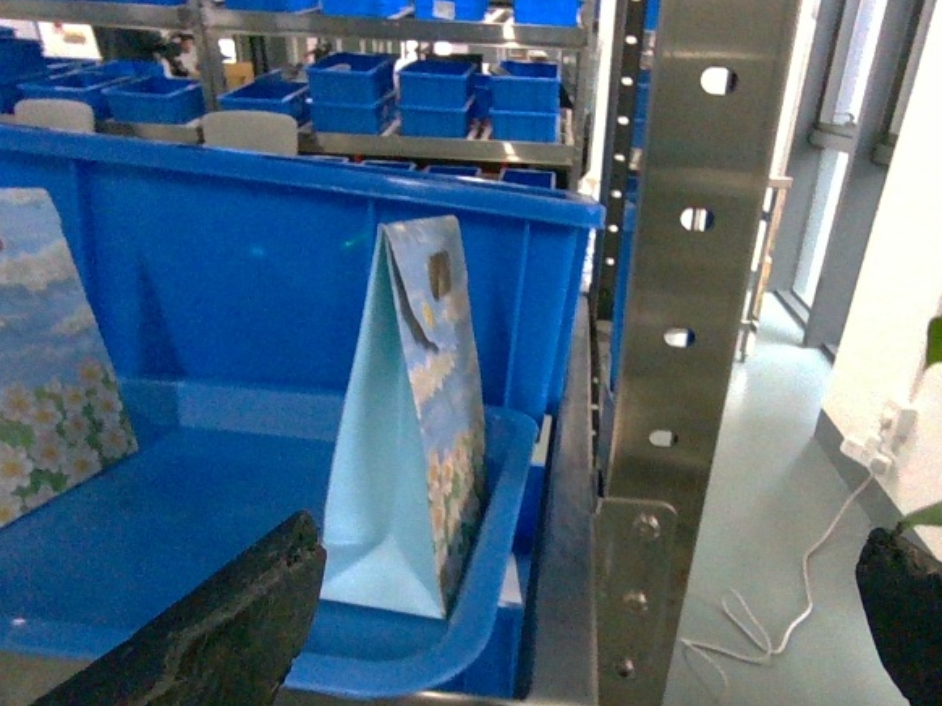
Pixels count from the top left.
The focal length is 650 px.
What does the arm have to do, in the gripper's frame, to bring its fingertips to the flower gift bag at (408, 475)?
2.3 in to the left, 3.4 in down, 5.1 in forward

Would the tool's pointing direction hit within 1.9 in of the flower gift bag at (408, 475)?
no

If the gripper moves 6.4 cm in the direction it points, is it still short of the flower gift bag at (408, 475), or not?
yes

